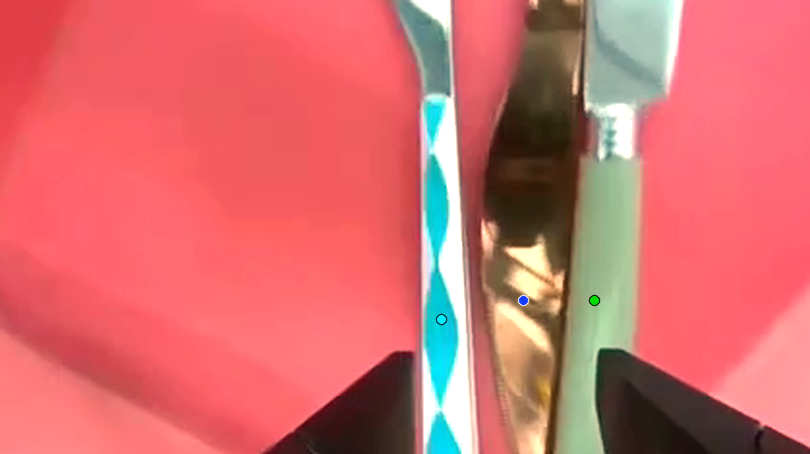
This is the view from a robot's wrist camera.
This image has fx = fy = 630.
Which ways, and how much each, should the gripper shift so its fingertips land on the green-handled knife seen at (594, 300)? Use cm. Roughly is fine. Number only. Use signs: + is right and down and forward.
2, 0, 3
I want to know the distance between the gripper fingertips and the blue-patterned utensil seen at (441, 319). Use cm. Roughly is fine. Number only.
3
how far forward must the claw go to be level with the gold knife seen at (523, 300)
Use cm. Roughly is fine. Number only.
3
